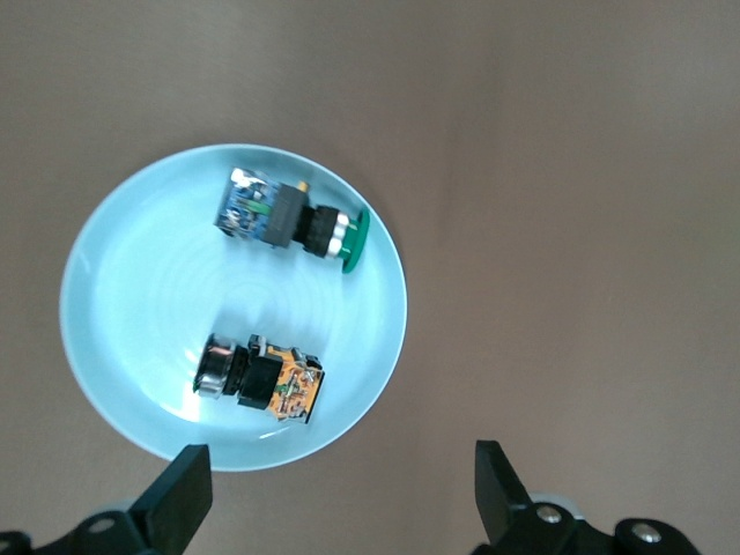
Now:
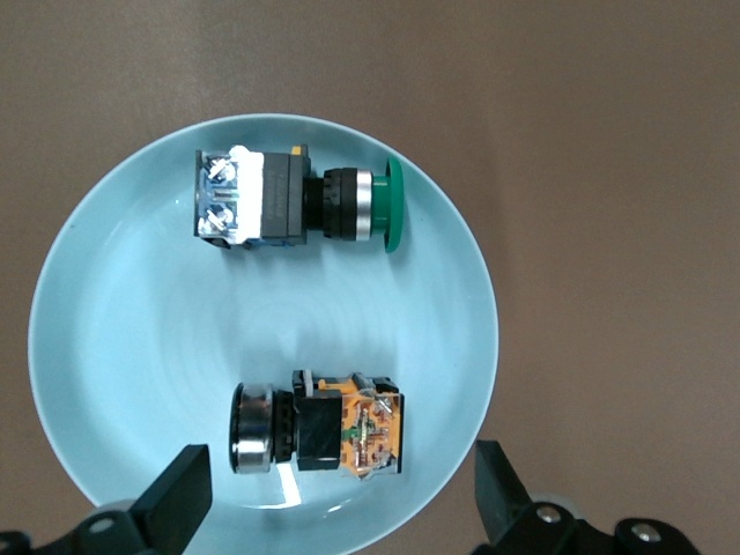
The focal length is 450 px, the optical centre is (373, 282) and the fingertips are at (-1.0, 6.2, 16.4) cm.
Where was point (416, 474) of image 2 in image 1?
[316, 428]
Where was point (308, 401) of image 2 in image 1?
[259, 359]
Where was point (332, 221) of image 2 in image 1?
[312, 242]
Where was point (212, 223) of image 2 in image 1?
[229, 220]
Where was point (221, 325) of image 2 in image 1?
[208, 287]
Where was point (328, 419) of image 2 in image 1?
[270, 374]
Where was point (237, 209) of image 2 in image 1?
[249, 216]
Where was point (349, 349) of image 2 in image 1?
[295, 330]
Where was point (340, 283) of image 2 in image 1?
[302, 282]
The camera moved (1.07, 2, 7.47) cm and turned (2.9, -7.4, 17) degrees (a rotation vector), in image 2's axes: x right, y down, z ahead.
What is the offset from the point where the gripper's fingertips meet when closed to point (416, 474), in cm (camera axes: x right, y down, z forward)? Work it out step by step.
In image 1: (316, 428)
Lens distortion: small
Without the rotation = (316, 428) rotated by (-2.9, 7.4, -17) degrees = (422, 455)
Parallax in y = 455 - 474 = -19 px
Pixels from centre = 455 - 282 = 173 px
Depth = (focal length * move down - pixels from centre * move ahead) / parallax = (450 * 2 - 173 * 7.47) / (-19) = (900 - 1292.31) / (-19) = -392.31 / (-19) = 20.6 cm
Right of the camera = (x - centre x) * depth / focal length = (416 - 373) * 20.6 / 450 = 2.0 cm
Down from the camera = (y - centre y) * depth / focal length = (474 - 282) * 20.6 / 450 = 8.8 cm
Offset = (right, down, depth) - fingertips = (2.0, 8.8, 20.6) - (-1.0, 6.2, 16.4) = (3.0, 2.6, 4.2) cm
Would closing now pinch that exact spot? no
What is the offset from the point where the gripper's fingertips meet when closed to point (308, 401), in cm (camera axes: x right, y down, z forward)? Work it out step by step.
In image 1: (259, 359)
Lens distortion: small
Without the rotation = (259, 359) rotated by (-2.9, 7.4, -17) degrees = (348, 402)
Parallax in x = 348 - 308 = 40 px
Pixels from centre = 348 - 373 = -25 px
Depth = (focal length * move right - pixels from centre * move ahead) / parallax = (450 * 1.07 - (-25) * 7.47) / 40 = (481.5 - (-186.75)) / 40 = 668.25 / 40 = 16.7 cm
Right of the camera = (x - centre x) * depth / focal length = (308 - 373) * 16.7 / 450 = -2.4 cm
Down from the camera = (y - centre y) * depth / focal length = (401 - 282) * 16.7 / 450 = 4.4 cm
Offset = (right, down, depth) - fingertips = (-2.4, 4.4, 16.7) - (-1.0, 6.2, 16.4) = (-1.4, -1.8, 0.3) cm
Would closing now pinch that exact spot? maybe
